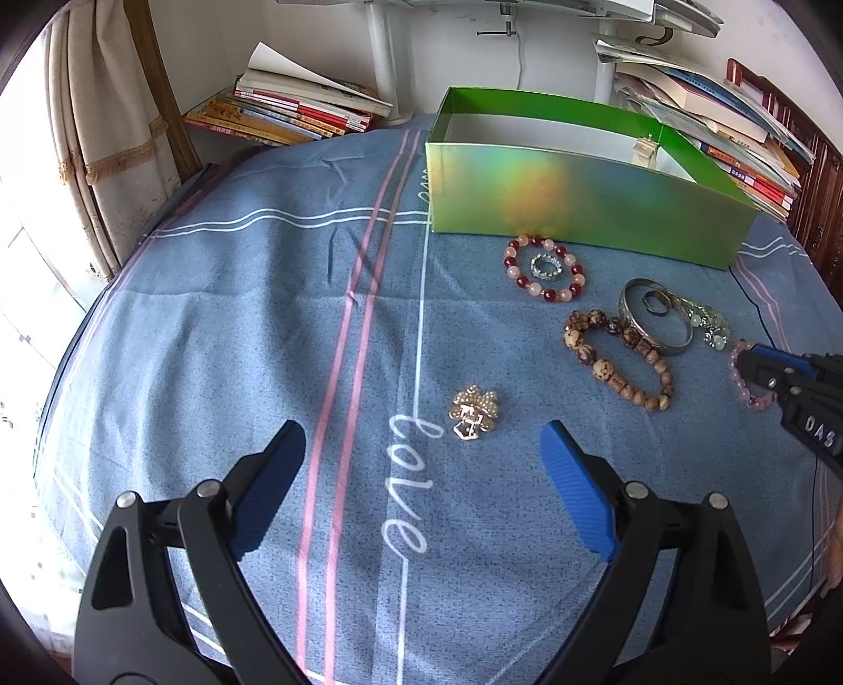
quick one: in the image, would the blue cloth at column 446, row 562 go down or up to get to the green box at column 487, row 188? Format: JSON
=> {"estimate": "up"}
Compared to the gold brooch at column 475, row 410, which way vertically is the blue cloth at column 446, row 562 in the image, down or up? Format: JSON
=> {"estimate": "down"}
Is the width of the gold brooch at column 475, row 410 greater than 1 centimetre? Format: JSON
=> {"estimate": true}
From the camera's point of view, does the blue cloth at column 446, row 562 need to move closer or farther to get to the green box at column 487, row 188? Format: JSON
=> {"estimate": "farther"}
